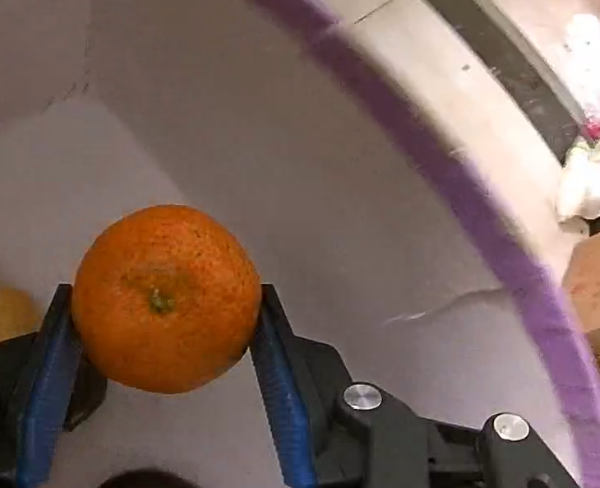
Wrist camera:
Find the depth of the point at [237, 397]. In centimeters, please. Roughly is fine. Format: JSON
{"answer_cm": 19}
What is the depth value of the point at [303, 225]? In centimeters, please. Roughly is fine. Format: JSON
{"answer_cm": 16}
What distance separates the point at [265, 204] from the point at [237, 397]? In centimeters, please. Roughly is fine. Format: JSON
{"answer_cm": 8}
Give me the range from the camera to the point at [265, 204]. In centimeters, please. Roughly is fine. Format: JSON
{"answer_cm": 17}
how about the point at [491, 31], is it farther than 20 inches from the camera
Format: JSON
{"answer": true}
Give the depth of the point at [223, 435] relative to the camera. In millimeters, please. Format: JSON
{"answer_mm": 181}
